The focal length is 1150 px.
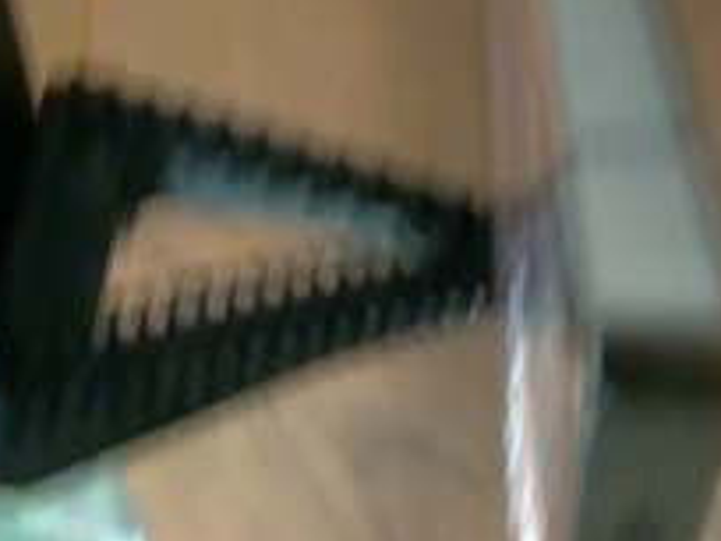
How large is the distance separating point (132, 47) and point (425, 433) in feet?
1.328

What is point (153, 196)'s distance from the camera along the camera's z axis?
171 mm

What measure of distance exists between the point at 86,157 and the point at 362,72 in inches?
8.25

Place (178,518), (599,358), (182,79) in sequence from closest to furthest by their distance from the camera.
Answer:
(599,358) → (182,79) → (178,518)

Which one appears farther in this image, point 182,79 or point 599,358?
point 182,79

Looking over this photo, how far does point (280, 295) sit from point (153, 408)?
0.023 meters

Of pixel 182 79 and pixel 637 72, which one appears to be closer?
pixel 637 72

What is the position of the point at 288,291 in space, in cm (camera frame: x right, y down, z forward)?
(-1.0, 0.3, 15.9)

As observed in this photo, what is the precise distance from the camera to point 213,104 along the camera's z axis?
1.718 ft

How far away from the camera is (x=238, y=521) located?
0.531 m

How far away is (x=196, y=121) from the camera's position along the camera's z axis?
168mm

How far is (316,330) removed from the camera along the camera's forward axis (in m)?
0.156

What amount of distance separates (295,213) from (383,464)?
0.731ft

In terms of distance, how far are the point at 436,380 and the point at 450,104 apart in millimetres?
81

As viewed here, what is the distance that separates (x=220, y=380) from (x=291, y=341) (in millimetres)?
11

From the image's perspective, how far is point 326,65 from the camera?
1.291 ft

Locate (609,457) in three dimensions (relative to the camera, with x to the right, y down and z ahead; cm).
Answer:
(1.3, 1.0, 6.4)

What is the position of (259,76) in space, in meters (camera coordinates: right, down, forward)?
(-0.041, -0.080, 0.463)

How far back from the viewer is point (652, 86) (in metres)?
0.070

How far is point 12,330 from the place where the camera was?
0.508ft

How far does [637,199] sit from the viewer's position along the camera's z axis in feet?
0.213

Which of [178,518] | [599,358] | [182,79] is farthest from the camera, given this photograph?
[178,518]
